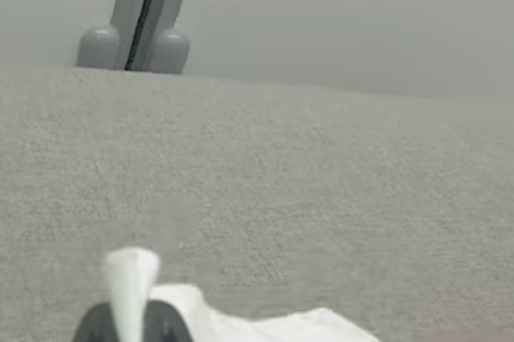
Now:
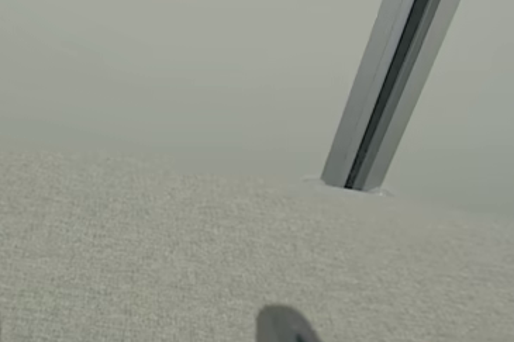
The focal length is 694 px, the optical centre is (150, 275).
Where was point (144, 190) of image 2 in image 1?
out of view
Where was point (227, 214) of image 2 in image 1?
[17, 165]
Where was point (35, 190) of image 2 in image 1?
out of view
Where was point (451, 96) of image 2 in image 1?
out of view
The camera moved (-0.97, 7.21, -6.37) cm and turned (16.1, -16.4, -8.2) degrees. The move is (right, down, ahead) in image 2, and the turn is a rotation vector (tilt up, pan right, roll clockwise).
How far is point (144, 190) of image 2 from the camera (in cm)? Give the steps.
Match in image 1: out of view, so can't triangulate
Estimated depth ~ 39.4 cm
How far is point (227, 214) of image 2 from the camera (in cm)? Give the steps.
Match in image 1: (17, 165)
Lens distortion: small
Without the rotation = (17, 165) rotated by (-16.1, 16.4, 8.2) degrees = (221, 359)
Disparity in y = 359 - 214 = 145 px
Pixels from centre = 359 - 275 = 84 px
Depth = (focal length * move down - pixels from centre * move ahead) / disparity = (694 * 7.21 - 84 * (-6.37)) / 145 = (5003.74 - (-535.08)) / 145 = 5538.82 / 145 = 38.2 cm
